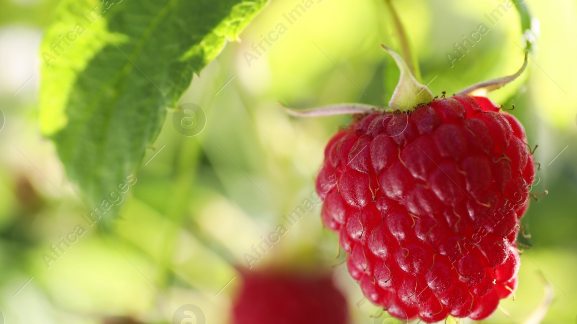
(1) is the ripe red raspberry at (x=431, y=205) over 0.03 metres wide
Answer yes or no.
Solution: no
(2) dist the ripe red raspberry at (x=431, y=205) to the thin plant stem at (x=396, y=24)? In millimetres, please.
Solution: 20
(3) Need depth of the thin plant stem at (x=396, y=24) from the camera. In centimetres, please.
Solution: 8.7
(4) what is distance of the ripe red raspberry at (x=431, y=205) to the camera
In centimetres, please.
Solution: 7.9
